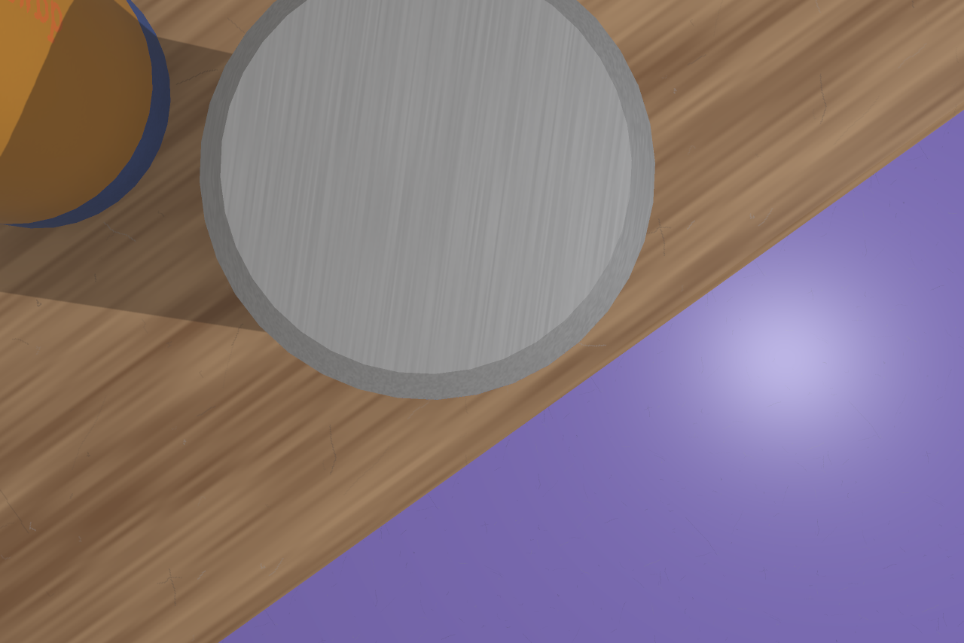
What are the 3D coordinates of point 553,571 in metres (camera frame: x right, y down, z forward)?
(0.083, 0.289, 1.171)

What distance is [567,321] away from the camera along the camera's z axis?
0.471 feet

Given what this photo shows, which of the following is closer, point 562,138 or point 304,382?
point 562,138

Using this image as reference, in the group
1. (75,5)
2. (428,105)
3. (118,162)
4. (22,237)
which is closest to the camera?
(428,105)

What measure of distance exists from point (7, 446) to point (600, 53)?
19.9 centimetres

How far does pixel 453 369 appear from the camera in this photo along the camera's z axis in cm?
14.3

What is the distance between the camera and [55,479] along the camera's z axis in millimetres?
265

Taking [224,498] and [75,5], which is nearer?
[75,5]

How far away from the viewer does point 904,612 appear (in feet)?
3.85

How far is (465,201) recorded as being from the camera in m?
0.14

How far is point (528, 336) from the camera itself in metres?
0.14

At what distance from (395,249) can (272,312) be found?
0.02 m

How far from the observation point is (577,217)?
143mm

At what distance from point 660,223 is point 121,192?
5.49 inches

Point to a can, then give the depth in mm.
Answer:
(427, 186), 143 mm

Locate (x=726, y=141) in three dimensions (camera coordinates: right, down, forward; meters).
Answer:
(0.064, -0.047, 0.265)

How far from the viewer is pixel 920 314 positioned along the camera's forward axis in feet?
3.84

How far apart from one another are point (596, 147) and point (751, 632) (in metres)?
1.14
